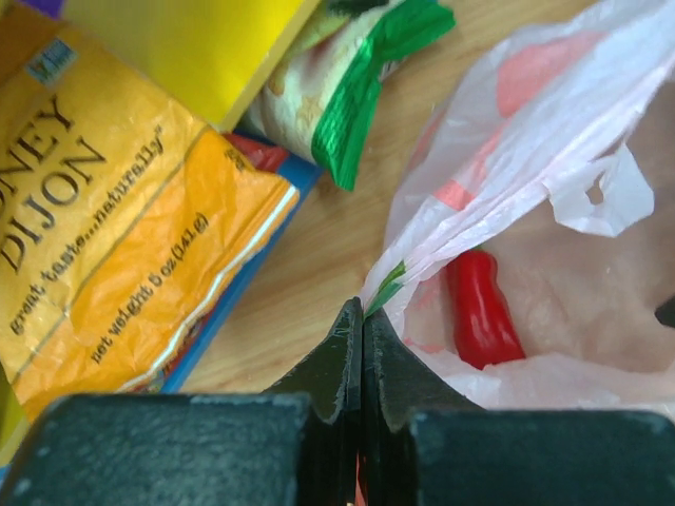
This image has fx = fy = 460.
please estimate depth for the Honey Dijon packet @ (92, 221) -> 23.4 cm
Find the distance between the spot at pixel (252, 439) and the camera. -> 3.2 cm
Depth of the spot at pixel (364, 119) from the viewer? -> 32.1 cm
